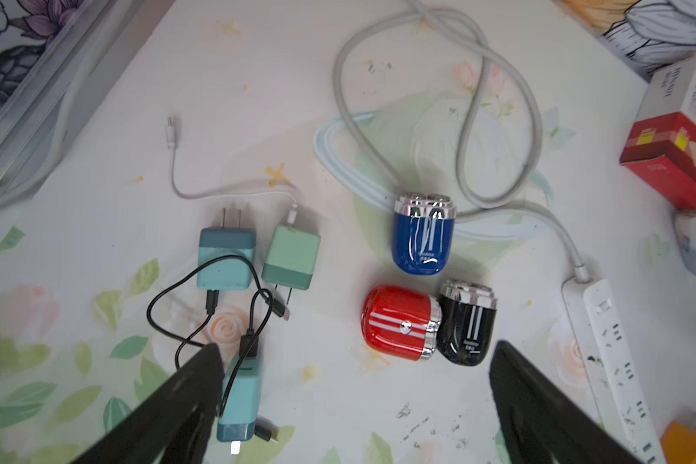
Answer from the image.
1. Which edge of the image, right or left, should be trimmed inward to remove the blue shaver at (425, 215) while keeping the white power strip?
left
2. Suppose a robot must pull the white power strip, not push it, so it ends up further off-centre in the image. Which side of the white power strip should the gripper hold, left or right?
right
